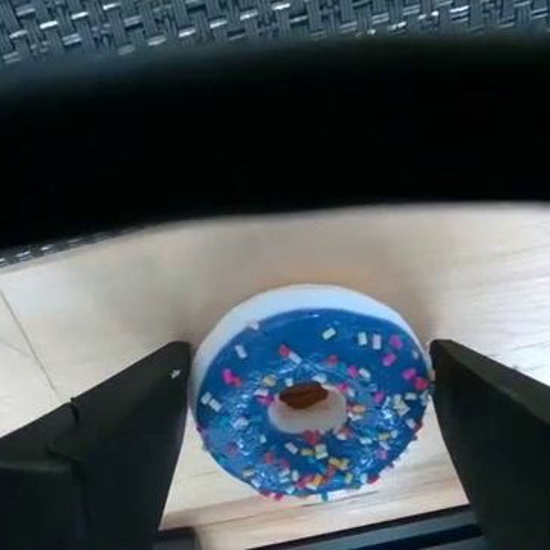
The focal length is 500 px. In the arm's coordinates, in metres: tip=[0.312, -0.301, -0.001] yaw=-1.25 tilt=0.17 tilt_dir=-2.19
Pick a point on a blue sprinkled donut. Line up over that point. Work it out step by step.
Blue sprinkled donut: pixel (312, 333)
Spot straight below the gripper: (315, 366)
Offset right in the image ≈ -0.003 m
Offset up in the image ≈ 0.016 m
Image right, in the arm's axes = (cos(yaw), sin(yaw)) = (cos(-1.25), sin(-1.25)) = (0.315, -0.949)
Image up, in the arm's axes = (-sin(yaw), cos(yaw)) = (0.949, 0.315)
Move = offset right * image right + offset up * image up = -0.003 * (0.315, -0.949) + 0.016 * (0.949, 0.315) = (0.014, 0.008) m
Goal = tip + move = (0.312, -0.301) + (0.014, 0.008) = (0.326, -0.293) m
Distance to move = sqrt(0.014^2 + 0.008^2) = 0.016 m
Lined up before the move (within 0.02 m)? 0.016 < 0.02, so yes
